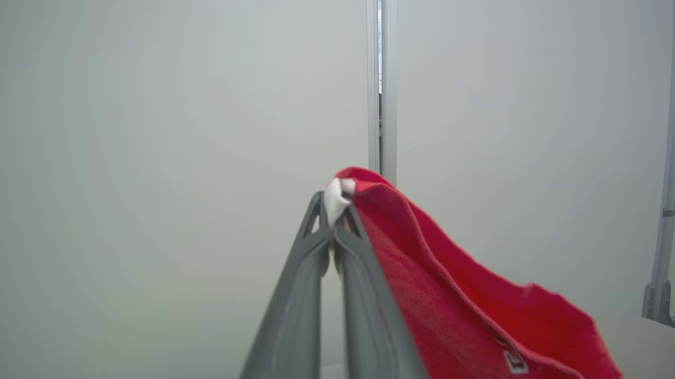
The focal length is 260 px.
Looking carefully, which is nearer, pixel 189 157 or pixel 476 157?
pixel 189 157

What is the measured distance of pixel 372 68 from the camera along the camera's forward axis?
0.67m

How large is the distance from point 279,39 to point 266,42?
34mm

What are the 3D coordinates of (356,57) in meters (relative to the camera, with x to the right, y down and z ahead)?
(0.046, -0.320, 0.662)

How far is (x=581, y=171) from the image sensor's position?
0.77 m

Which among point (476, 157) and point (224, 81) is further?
point (476, 157)

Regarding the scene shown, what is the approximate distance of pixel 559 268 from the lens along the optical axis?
786 mm

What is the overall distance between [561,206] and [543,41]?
1.627ft

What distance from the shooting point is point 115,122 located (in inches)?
21.85

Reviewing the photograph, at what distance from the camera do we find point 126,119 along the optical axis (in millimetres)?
559

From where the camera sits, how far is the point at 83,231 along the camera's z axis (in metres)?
0.56

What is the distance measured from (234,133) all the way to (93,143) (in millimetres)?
303

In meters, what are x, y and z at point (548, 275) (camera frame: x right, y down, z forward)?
(0.653, 0.294, 0.782)

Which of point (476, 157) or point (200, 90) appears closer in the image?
point (200, 90)

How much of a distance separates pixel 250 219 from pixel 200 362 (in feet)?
1.25

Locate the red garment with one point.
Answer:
[448, 295]

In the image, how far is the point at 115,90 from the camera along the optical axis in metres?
0.55

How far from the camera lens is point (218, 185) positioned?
609 millimetres
